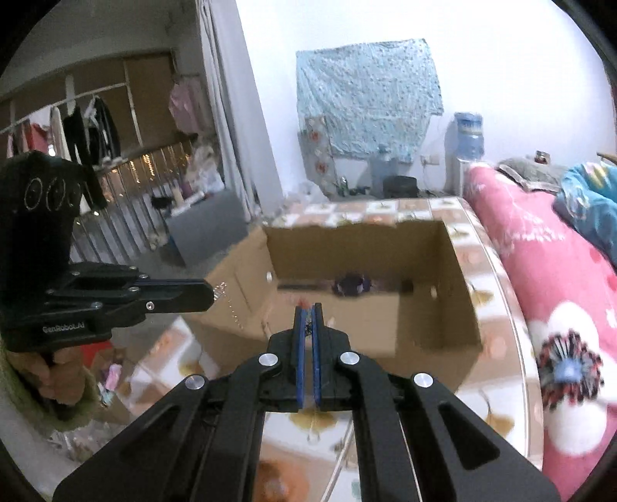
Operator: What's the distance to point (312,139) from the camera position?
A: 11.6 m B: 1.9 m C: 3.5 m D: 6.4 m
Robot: B
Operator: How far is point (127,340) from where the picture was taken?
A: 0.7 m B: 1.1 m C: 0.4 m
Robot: B
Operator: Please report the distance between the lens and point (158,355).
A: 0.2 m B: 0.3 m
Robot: B
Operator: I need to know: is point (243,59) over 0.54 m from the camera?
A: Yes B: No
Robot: A
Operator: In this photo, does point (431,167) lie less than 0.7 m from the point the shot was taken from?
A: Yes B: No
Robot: B
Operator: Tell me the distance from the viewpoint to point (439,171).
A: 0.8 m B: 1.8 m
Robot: B
